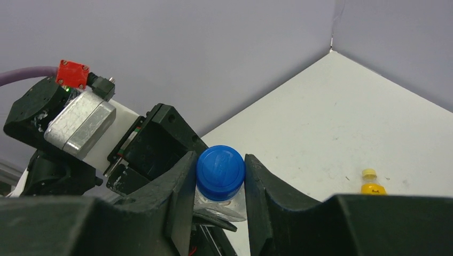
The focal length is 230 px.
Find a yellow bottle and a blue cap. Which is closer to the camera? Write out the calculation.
Yellow bottle: pixel (372, 189), depth: about 53.3 cm
Blue cap: pixel (220, 165), depth: about 12.8 cm
Comparison: 12.8 < 53.3
Closer to the camera: blue cap
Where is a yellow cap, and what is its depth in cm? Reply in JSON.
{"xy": [368, 173], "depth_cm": 57.2}
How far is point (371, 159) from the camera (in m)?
0.619
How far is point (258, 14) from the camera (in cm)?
63.1
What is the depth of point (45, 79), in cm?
22.7
